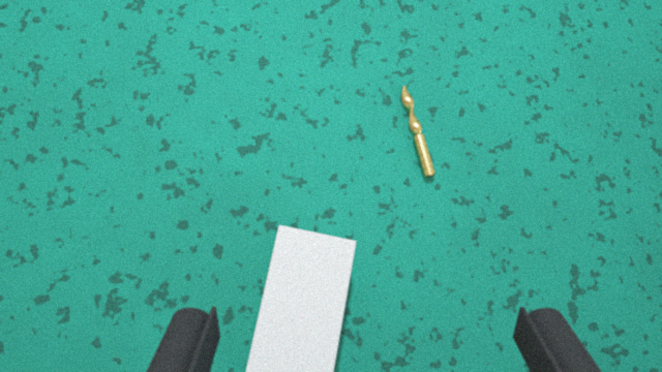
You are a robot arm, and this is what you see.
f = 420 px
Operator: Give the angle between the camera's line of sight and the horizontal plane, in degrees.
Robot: 74
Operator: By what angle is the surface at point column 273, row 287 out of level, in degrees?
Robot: 0
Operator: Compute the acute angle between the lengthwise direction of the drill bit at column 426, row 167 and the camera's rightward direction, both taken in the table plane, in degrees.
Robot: 77
